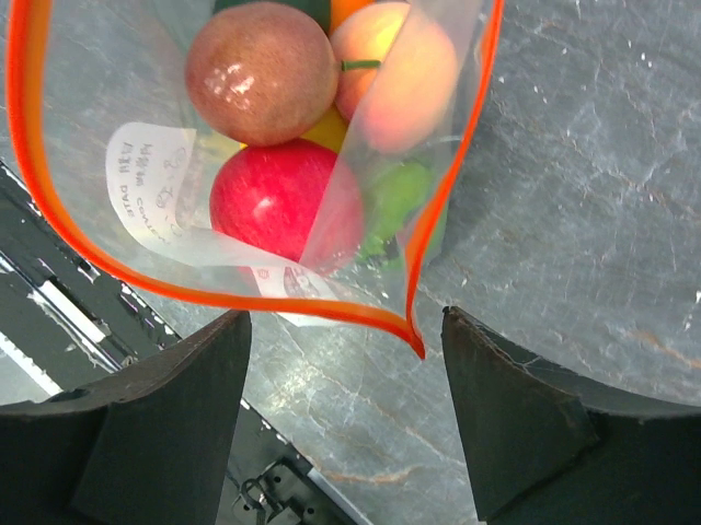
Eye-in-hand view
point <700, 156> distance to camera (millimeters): 312
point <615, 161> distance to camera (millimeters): 317
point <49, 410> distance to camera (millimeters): 61
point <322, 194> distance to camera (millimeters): 196
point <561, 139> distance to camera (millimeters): 318
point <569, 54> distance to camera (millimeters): 310
